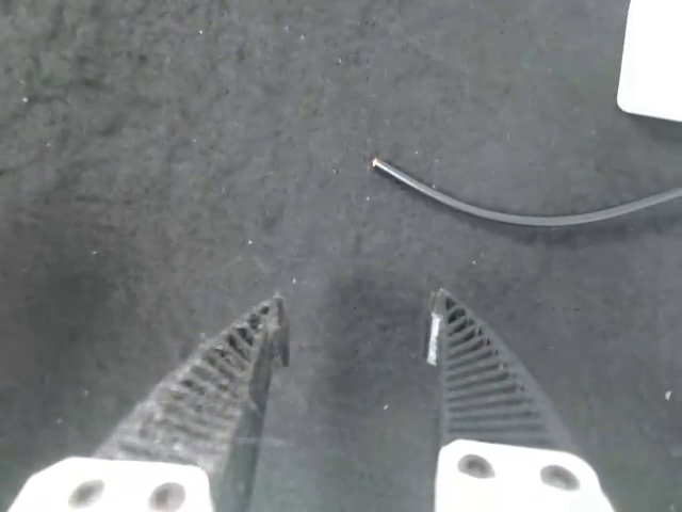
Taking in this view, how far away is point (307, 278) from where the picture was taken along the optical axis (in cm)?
14.8

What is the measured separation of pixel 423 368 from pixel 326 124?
81 mm

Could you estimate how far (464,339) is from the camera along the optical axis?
11.2cm

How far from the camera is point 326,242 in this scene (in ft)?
0.487

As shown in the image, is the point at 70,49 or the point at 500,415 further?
the point at 70,49

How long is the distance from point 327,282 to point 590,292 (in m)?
0.080

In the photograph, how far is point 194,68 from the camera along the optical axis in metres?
0.153

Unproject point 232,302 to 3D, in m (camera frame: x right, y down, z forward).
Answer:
(-0.031, 0.016, 0.147)

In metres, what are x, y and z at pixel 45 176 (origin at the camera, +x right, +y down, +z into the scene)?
(-0.090, -0.023, 0.151)

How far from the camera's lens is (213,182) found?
15.0 cm

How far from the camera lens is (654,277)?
14.8cm

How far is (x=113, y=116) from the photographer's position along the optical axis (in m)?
0.152

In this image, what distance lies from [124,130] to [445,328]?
0.373 ft

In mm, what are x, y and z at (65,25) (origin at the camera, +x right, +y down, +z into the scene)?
(-86, -72, 155)

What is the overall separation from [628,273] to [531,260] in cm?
3.0

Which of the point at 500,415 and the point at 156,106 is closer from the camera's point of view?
the point at 500,415

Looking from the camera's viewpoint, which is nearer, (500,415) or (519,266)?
(500,415)

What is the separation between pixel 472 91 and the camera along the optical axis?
15.2 cm

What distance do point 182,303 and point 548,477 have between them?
109 millimetres

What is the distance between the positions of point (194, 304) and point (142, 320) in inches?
0.64

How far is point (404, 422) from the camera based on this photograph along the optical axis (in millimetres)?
144
